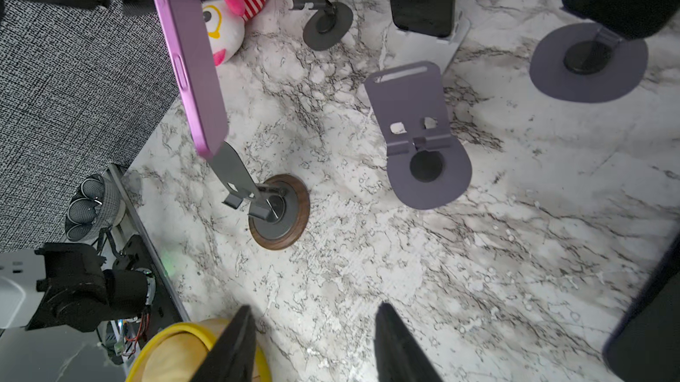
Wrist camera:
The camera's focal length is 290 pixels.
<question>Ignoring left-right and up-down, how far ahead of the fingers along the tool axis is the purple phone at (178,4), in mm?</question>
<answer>Looking down the gripper's axis, the fingertips are behind the purple phone at (178,4) by 115 mm.</answer>
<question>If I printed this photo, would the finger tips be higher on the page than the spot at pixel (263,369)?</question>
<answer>Yep.</answer>
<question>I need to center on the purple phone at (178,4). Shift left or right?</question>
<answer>The lateral correction needed for the purple phone at (178,4) is to the left.</answer>
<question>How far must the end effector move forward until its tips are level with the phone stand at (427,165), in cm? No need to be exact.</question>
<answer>Along where the gripper points, the separation between its tips and the phone stand at (427,165) is 21 cm.</answer>
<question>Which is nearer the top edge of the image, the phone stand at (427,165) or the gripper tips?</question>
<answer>The phone stand at (427,165) is nearer the top of the image than the gripper tips.</answer>
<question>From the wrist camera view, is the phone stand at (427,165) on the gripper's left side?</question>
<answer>Nope.</answer>
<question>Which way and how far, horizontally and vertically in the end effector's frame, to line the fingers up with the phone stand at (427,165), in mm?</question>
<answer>Aligning the claw with the phone stand at (427,165) in the gripper frame takes 126 mm right and 61 mm down.</answer>
